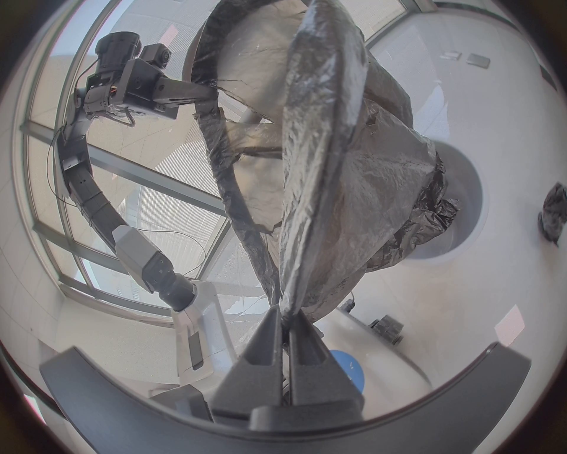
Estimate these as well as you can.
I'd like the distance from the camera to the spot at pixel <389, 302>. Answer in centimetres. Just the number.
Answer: 34
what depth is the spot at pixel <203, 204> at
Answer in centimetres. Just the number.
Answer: 118
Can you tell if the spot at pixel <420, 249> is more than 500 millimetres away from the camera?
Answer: no
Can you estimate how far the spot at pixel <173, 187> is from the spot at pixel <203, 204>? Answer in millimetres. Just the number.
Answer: 286
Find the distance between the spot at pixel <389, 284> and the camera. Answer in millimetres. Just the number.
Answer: 357
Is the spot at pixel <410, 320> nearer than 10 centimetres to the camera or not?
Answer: no
